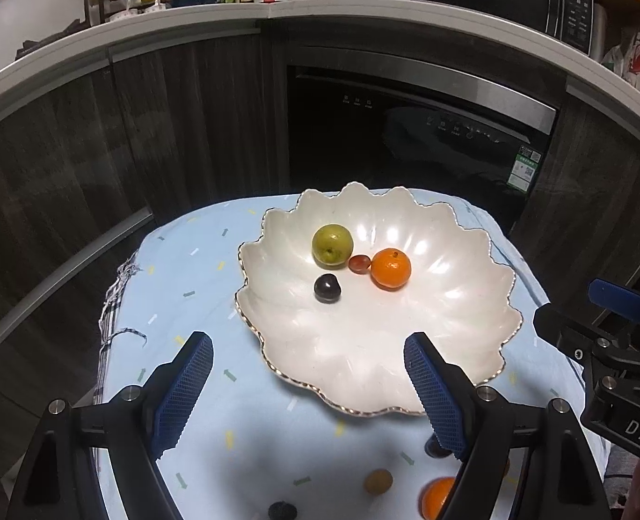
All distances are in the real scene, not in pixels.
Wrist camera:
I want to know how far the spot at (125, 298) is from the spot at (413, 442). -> 34.8 centimeters
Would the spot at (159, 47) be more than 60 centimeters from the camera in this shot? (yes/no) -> no
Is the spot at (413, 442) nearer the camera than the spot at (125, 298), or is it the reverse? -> the spot at (413, 442)
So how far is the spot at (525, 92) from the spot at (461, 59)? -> 12.3 centimeters
